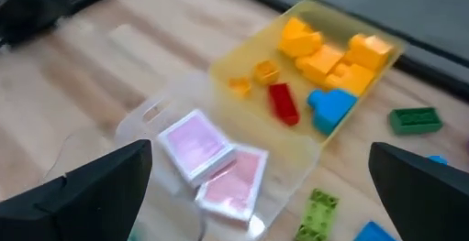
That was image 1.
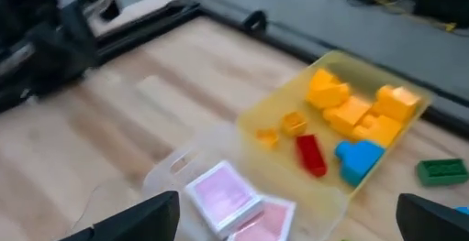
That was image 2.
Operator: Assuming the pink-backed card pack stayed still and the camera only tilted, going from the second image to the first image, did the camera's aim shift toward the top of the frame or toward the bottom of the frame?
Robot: toward the bottom of the frame
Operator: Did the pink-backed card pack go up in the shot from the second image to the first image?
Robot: yes
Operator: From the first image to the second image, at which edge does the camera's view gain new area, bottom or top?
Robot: top
